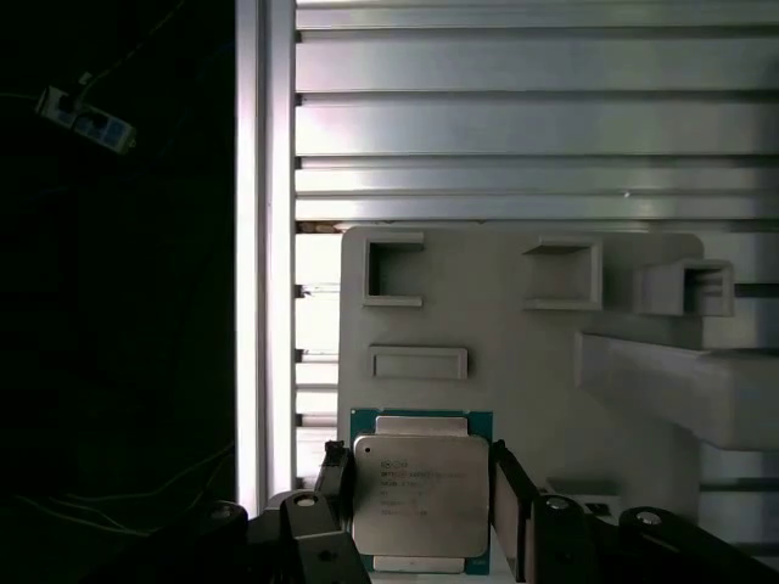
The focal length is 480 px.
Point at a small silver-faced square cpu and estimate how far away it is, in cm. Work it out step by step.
Position in the image: (422, 475)
Opposite edges: (421, 417), (421, 556)
Size in pixels = 556 - 417 = 139 px
True size ≈ 4.1 cm
Distance from the camera = focal length * true size / size in pixels = 480 * 4.1 / 139 = 14.2 cm
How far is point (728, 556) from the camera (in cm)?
8.9
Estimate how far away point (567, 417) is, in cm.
28.8
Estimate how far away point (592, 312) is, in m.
0.288
